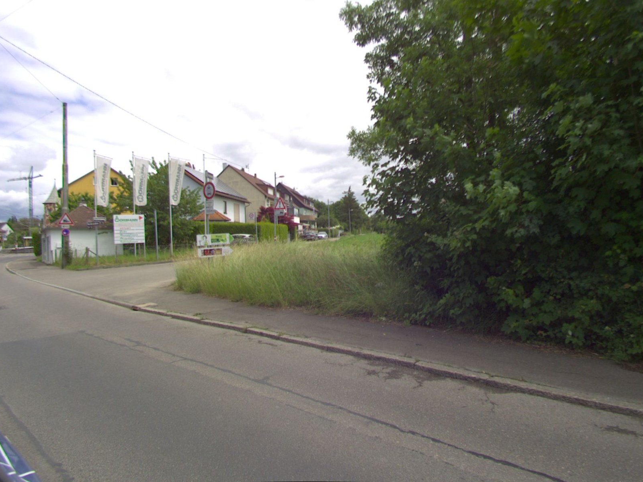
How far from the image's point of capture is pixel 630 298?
486 centimetres

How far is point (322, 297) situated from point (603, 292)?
15.5 ft

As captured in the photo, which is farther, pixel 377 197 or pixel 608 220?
pixel 377 197

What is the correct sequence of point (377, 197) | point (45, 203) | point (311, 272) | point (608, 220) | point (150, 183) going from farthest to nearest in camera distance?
point (45, 203)
point (150, 183)
point (311, 272)
point (377, 197)
point (608, 220)

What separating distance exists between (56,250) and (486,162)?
105ft

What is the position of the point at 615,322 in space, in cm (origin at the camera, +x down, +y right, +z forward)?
(99, 369, 513)

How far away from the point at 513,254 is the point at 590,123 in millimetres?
1981

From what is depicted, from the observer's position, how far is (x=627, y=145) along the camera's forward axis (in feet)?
14.1

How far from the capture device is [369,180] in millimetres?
6882

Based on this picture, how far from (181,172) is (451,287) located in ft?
81.8

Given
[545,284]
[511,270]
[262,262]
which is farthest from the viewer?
[262,262]

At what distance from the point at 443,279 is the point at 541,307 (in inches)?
65.5

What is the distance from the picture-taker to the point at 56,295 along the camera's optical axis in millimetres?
12559

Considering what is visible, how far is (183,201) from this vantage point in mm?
32045

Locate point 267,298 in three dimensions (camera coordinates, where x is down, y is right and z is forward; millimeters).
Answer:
(1246, -1215, 8984)

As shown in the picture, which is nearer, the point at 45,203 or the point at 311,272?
the point at 311,272

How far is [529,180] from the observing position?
5148 millimetres

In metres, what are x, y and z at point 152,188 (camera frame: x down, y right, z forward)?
(-3.77, -12.46, 29.26)

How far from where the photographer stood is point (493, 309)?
666 centimetres

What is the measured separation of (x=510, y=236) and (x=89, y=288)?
46.3 ft

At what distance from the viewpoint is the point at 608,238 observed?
5125 millimetres

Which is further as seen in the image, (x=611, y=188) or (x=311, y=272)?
(x=311, y=272)

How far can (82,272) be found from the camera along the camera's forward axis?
68.8 feet
